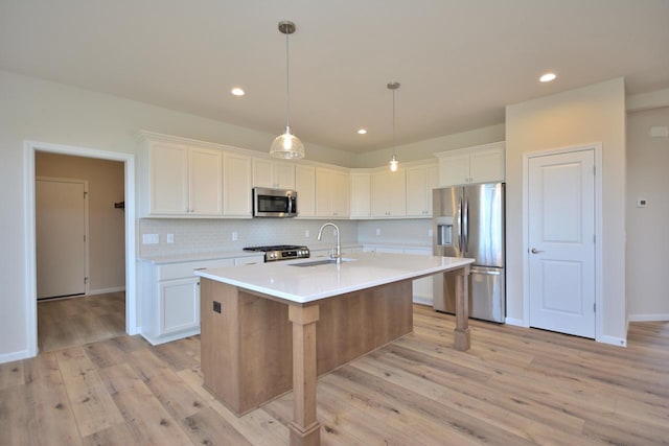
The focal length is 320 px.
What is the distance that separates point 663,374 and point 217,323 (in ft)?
11.7

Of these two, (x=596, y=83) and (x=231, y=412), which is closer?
(x=231, y=412)

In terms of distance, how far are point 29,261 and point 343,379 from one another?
3166 mm

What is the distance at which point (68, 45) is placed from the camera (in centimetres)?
257

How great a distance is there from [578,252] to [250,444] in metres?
3.64

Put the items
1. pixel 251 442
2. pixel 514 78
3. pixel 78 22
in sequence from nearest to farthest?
1. pixel 251 442
2. pixel 78 22
3. pixel 514 78

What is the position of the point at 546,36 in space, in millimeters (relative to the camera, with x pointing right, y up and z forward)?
(1608, 1421, 2463)

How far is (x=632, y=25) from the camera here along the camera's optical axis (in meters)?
2.35

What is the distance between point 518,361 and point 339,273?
192 centimetres

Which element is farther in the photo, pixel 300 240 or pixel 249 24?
pixel 300 240

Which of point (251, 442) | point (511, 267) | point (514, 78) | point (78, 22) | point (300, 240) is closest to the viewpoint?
point (251, 442)

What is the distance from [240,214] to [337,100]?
1.92 m

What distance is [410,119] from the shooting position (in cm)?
440

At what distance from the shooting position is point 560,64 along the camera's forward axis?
2.90 m

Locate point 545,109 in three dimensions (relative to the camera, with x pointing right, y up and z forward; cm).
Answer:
(238, 129, 366)

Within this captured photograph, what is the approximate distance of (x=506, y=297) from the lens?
3.99 m

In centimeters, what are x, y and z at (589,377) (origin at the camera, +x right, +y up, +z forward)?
(205, -124, 261)

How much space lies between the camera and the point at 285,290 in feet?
5.65

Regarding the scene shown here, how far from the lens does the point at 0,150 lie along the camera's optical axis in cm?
297

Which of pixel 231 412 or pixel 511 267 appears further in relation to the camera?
pixel 511 267

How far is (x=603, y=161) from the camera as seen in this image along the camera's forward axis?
3.33 m

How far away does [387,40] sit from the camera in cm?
251

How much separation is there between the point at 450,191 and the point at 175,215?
3.52 meters
